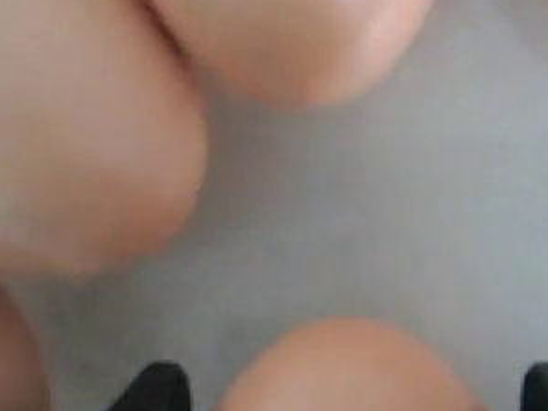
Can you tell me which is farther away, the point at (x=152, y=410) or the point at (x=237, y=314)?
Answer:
It's the point at (x=237, y=314).
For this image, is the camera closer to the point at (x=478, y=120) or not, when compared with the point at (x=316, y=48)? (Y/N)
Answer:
N
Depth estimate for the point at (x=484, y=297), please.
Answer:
Around 137 millimeters.
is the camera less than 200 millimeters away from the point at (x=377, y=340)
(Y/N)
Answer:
Y
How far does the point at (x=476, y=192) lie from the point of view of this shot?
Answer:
Estimated at 137 millimeters.
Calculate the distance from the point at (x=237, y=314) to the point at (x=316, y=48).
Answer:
My estimate is 57 millimeters.
